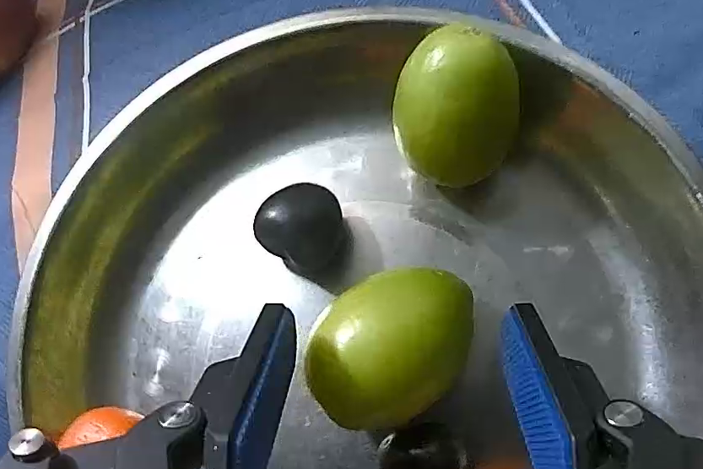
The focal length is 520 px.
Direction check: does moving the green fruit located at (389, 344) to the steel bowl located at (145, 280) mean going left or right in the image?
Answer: left
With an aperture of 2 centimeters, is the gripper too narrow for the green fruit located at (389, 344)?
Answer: yes
